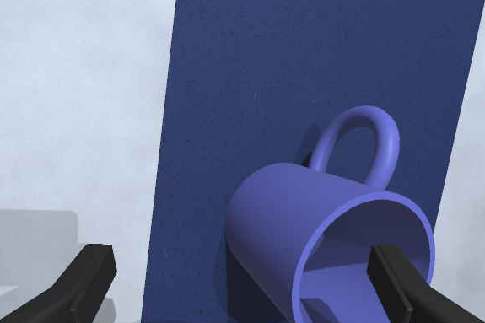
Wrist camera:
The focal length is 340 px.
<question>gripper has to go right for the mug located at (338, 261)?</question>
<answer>yes</answer>
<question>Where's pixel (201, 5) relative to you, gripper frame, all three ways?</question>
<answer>left by 20 mm, up by 84 mm and forward by 91 mm</answer>
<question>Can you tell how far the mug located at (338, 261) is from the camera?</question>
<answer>~197 mm</answer>
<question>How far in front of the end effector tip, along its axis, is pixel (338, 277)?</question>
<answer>~46 mm</answer>
